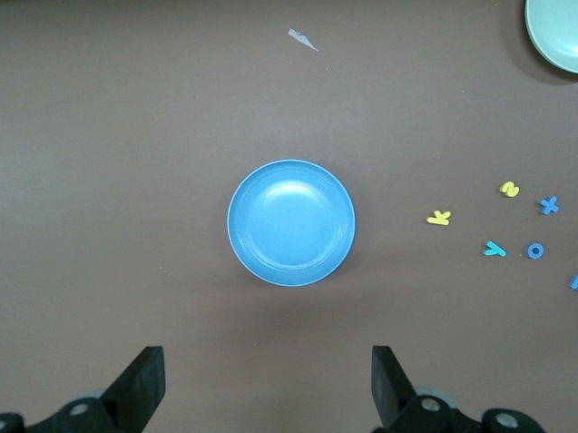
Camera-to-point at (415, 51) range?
539 mm.
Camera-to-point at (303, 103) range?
552 mm.
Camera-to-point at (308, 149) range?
558 mm.
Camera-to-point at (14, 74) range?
567 mm.
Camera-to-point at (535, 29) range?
518 mm.
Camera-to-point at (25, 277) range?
594 mm.
